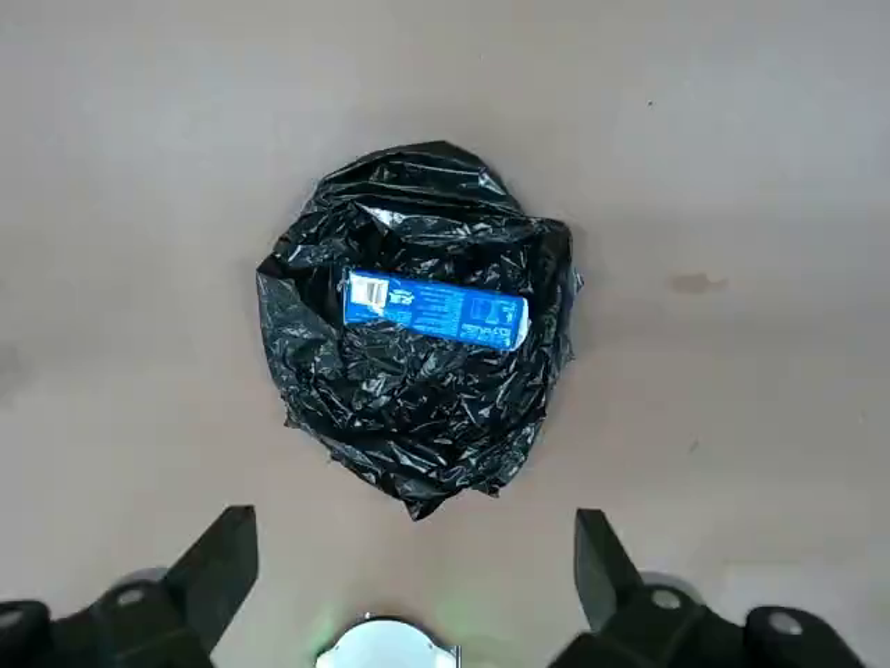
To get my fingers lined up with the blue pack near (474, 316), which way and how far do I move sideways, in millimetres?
29 mm right
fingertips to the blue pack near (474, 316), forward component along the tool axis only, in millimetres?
Around 388 mm
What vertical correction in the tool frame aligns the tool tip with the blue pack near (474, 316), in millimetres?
27 mm up
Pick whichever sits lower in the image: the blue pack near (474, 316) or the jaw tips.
The jaw tips
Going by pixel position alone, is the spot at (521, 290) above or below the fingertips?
Above
